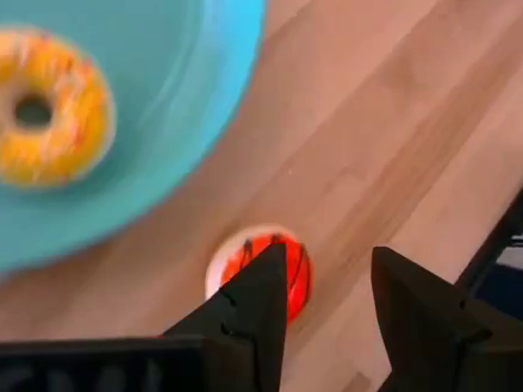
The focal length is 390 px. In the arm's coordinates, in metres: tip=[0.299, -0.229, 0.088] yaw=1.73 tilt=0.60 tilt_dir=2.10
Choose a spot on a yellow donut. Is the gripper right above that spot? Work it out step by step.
Yellow donut: pixel (22, 105)
Spot straight below the gripper: (231, 217)
Offset right in the picture ≈ -0.073 m
Offset up in the picture ≈ 0.045 m
Picture right, in the arm's axes = (cos(yaw), sin(yaw)) = (cos(1.73), sin(1.73)) = (-0.159, 0.987)
Picture up, in the arm's axes = (-sin(yaw), cos(yaw)) = (-0.987, -0.159)
Move = offset right · picture right + offset up · picture up = -0.073 · (-0.159, 0.987) + 0.045 · (-0.987, -0.159) = (-0.033, -0.079) m
Goal = tip + move = (0.299, -0.229) + (-0.033, -0.079) = (0.266, -0.308) m
Length of the move = √((-0.033)² + (-0.079)²) = 0.086 m
Lined up (within 0.02 m)? 0.086 ≥ 0.02, so no
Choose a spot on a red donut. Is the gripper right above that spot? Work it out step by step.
Red donut: pixel (297, 277)
Spot straight below the gripper: (231, 217)
Offset right in the picture ≈ 0.022 m
Offset up in the picture ≈ -0.026 m
Picture right, in the arm's axes = (cos(yaw), sin(yaw)) = (cos(1.73), sin(1.73)) = (-0.159, 0.987)
Picture up, in the arm's axes = (-sin(yaw), cos(yaw)) = (-0.987, -0.159)
Move = offset right · picture right + offset up · picture up = 0.022 · (-0.159, 0.987) + (-0.026) · (-0.987, -0.159) = (0.022, 0.026) m
Goal = tip + move = (0.299, -0.229) + (0.022, 0.026) = (0.321, -0.203) m
Length of the move = √(0.022² + 0.026²) = 0.034 m
Lined up (within 0.02 m)? 0.034 ≥ 0.02, so no
